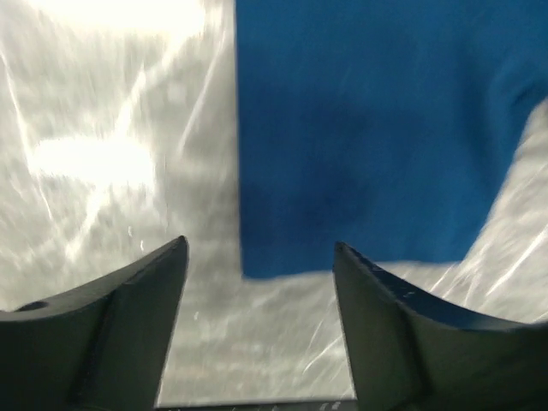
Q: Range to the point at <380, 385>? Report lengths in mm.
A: approx. 83 mm
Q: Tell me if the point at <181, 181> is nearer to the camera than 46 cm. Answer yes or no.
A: yes
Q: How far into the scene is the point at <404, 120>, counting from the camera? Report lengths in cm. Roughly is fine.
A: approx. 19 cm
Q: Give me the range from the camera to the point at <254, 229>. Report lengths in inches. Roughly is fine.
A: approx. 8 in
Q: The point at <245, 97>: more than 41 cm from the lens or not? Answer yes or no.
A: no
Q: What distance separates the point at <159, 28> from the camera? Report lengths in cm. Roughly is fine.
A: approx. 16 cm
